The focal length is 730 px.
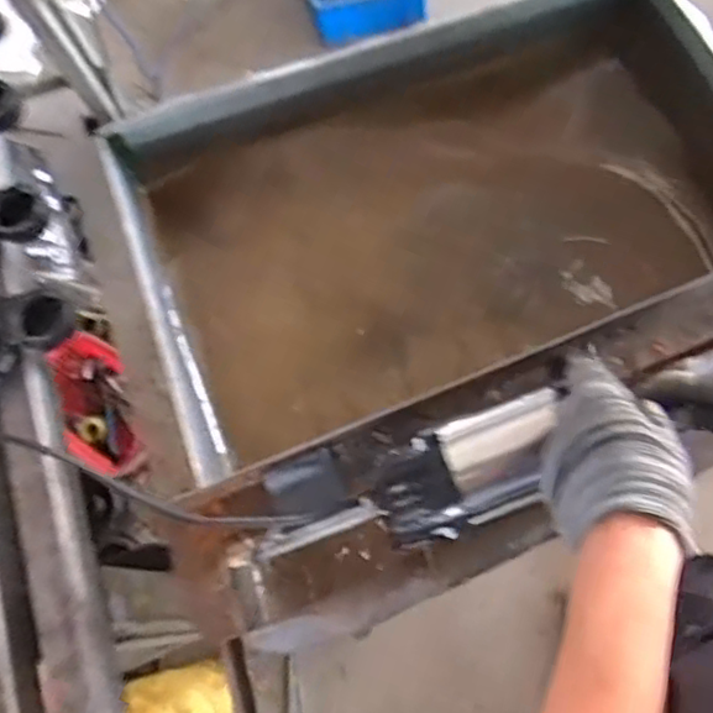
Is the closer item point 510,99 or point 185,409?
point 185,409

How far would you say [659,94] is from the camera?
0.88 meters

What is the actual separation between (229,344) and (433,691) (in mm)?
769

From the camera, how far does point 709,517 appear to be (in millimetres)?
1363

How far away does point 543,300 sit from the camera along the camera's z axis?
815 mm

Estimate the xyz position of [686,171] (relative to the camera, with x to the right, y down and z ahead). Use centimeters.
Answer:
(45.2, -25.4, 92.5)

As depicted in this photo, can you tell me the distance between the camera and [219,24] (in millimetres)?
1734

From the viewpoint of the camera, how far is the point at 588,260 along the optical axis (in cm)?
79.8

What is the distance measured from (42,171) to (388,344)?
0.99 m

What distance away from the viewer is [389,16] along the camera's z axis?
5.716 ft

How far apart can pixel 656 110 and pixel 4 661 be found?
92.1 cm

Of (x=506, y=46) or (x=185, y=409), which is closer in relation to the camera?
(x=185, y=409)

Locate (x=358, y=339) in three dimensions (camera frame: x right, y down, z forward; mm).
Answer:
(6, -22, 841)

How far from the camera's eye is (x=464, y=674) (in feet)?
4.15

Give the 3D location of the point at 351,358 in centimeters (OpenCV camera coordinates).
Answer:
(-0.3, 0.0, 83.9)

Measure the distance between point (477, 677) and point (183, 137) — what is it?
978 millimetres

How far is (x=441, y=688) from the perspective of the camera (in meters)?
1.27

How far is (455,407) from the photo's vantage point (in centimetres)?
66.1

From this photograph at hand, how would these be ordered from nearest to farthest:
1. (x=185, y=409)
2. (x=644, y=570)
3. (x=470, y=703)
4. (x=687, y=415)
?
1. (x=644, y=570)
2. (x=687, y=415)
3. (x=185, y=409)
4. (x=470, y=703)

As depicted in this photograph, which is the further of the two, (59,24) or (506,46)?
(59,24)

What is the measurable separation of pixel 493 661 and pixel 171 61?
58.70 inches

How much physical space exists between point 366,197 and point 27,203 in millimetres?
356

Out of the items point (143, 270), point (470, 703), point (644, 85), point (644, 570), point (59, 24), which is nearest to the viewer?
point (644, 570)
